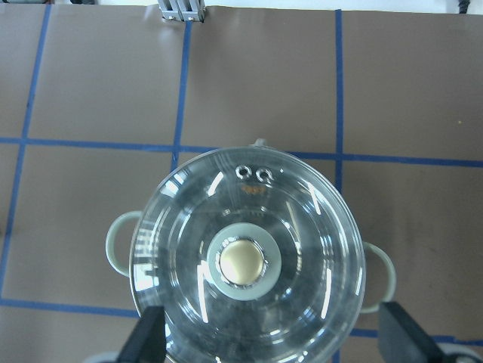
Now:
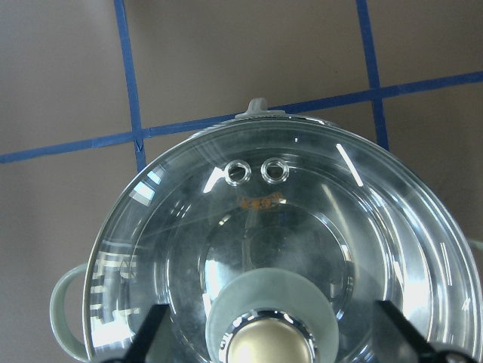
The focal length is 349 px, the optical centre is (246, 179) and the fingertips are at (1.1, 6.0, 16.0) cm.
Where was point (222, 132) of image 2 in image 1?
[238, 150]
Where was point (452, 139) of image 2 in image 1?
[382, 196]
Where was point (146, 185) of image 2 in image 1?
[186, 170]
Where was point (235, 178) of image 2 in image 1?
[241, 173]
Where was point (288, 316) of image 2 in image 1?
[257, 242]
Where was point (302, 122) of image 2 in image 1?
[286, 155]
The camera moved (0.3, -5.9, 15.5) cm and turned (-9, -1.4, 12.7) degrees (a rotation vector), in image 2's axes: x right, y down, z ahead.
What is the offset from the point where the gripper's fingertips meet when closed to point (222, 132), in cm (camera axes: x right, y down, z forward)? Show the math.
In image 1: (238, 150)
Lens distortion: small
With the camera's turn undone = (238, 150) rotated by (9, 1.4, -12.7) degrees = (234, 96)
Parallax in y = 96 - 132 = -36 px
Pixels from centre = 96 - 179 = -83 px
Depth = (focal length · move down - pixels from centre · move ahead) / parallax = (349 · (-5.9) - (-83) · 15.5) / (-36) = (-2059.1 - (-1286.5)) / (-36) = -772.6 / (-36) = 21.5 cm
Right of the camera = (x - centre x) · depth / focal length = (222 - 246) · 21.5 / 349 = -1.5 cm
Down from the camera = (y - centre y) · depth / focal length = (132 - 179) · 21.5 / 349 = -2.9 cm
Offset = (right, down, depth) - fingertips = (-1.5, -2.9, 21.5) - (1.1, 6.0, 16.0) = (-2.6, -8.9, 5.5) cm
Would the fingertips close on that exact spot? no
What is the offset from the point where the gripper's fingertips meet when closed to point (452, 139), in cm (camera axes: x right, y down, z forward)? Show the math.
In image 1: (382, 196)
Lens distortion: small
With the camera's turn undone = (382, 196) rotated by (9, 1.4, -12.7) degrees = (388, 109)
Parallax in x = 388 - 452 = -64 px
Pixels from centre = 388 - 246 = 142 px
Depth = (focal length · move right - pixels from centre · move ahead) / parallax = (349 · 0.3 - 142 · 15.5) / (-64) = (104.7 - 2201) / (-64) = -2096.3 / (-64) = 32.8 cm
Right of the camera ≈ 19.5 cm
Down from the camera ≈ -3.7 cm
Offset = (right, down, depth) - fingertips = (19.5, -3.7, 32.8) - (1.1, 6.0, 16.0) = (18.4, -9.7, 16.8) cm
Would the fingertips close on that exact spot? no
